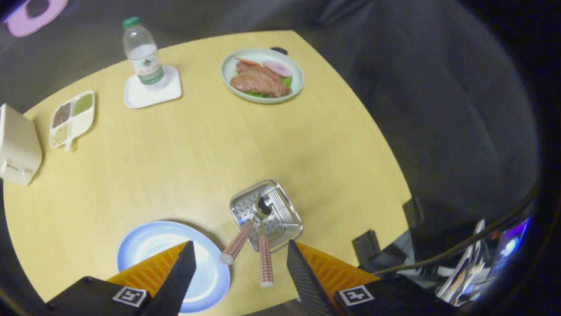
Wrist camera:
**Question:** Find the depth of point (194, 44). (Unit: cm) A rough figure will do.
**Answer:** 52cm

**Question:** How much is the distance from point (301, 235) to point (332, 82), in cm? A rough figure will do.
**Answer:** 49cm

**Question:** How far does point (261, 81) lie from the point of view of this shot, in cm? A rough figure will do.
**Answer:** 47cm

